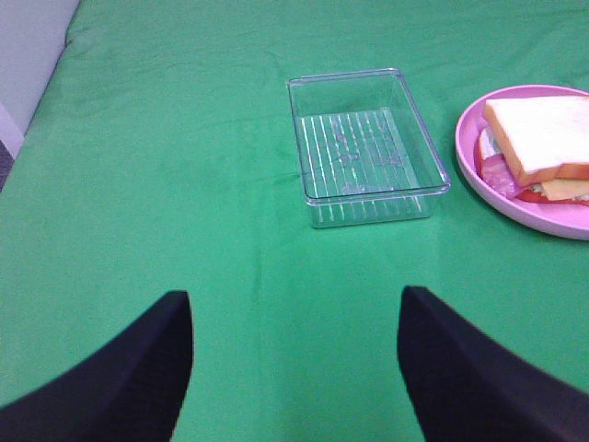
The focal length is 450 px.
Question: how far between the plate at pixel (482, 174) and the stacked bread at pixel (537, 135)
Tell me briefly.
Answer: That's roughly 60 mm.

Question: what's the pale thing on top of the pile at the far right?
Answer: a slice of bread

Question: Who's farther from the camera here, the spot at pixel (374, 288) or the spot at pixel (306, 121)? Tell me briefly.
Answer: That would be the spot at pixel (306, 121).

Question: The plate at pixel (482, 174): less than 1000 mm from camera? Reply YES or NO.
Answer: YES

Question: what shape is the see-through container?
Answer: it's rectangular, with an open top.

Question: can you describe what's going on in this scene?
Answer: a clear, empty container sits on a green surface, with a pink plate of bread and other food to its right. two dark gripper fingers show at the bottom of the view, and they aren't holding anything.

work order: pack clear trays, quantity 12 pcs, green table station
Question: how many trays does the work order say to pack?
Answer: it says to pack 12 pcs.

